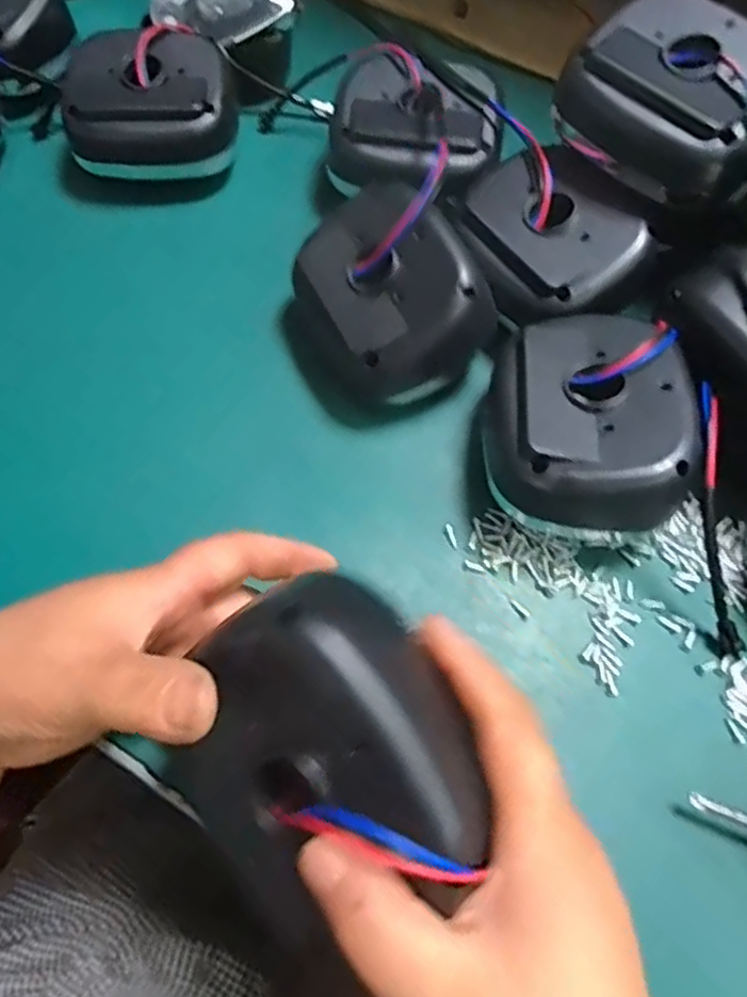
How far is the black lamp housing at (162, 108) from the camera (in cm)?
46.8
